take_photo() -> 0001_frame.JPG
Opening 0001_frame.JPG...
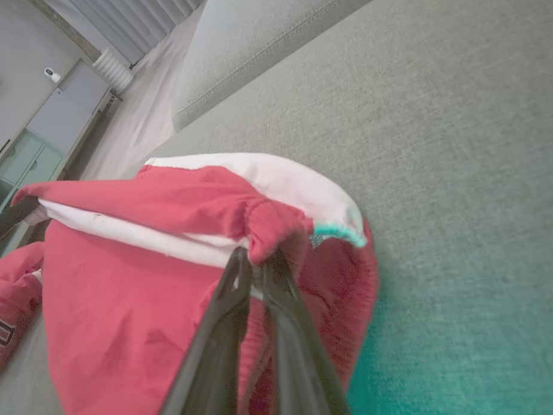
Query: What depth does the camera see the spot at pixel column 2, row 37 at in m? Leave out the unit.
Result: 2.34
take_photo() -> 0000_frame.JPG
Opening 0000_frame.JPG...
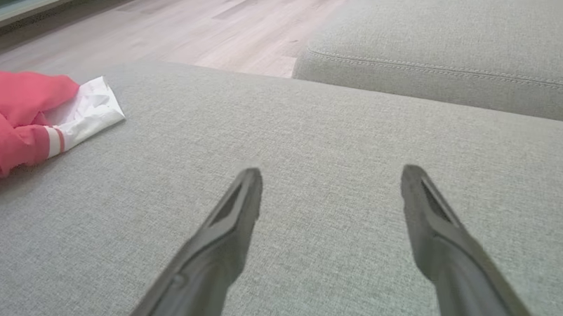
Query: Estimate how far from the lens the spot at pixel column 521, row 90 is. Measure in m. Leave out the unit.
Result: 0.40
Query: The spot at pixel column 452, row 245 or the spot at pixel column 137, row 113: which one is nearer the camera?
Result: spot at pixel column 452, row 245
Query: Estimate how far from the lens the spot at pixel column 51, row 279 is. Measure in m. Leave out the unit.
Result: 0.22
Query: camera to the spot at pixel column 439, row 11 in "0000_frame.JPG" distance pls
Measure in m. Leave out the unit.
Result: 0.52
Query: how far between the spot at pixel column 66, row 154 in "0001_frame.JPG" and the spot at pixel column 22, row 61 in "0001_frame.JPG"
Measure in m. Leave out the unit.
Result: 1.10
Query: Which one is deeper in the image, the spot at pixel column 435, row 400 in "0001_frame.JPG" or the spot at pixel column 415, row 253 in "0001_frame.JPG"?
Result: spot at pixel column 415, row 253 in "0001_frame.JPG"
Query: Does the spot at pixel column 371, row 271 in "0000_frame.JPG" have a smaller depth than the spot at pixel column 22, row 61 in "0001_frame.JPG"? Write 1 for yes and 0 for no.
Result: 1
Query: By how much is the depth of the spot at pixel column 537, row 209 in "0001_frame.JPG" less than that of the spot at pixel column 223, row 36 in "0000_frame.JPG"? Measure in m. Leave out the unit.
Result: 1.50
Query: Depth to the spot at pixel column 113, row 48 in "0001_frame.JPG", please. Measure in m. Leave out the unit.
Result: 3.56
